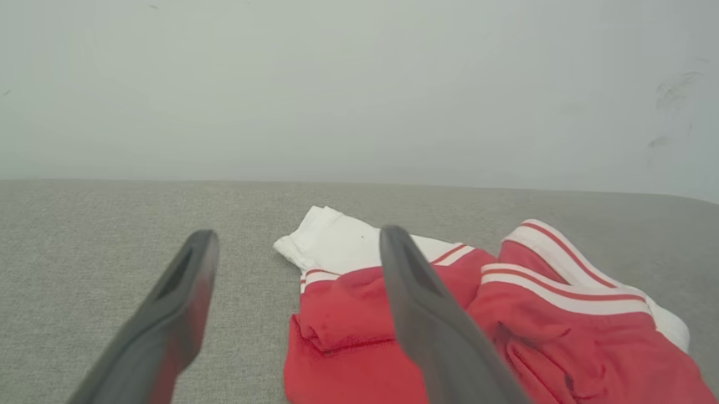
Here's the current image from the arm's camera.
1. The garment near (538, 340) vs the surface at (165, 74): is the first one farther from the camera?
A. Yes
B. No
B.
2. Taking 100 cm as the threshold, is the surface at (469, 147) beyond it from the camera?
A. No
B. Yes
A.
